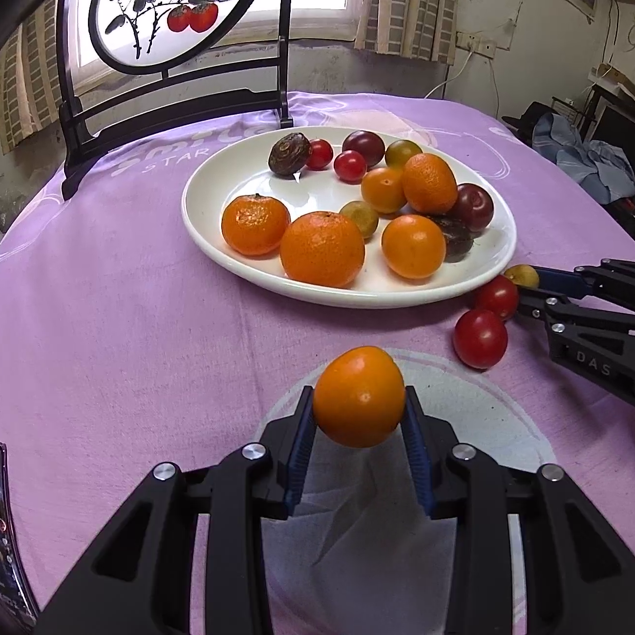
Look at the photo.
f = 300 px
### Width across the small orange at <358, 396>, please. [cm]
The small orange at <358, 396>: about 3.5 cm.

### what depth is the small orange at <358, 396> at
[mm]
About 98 mm.

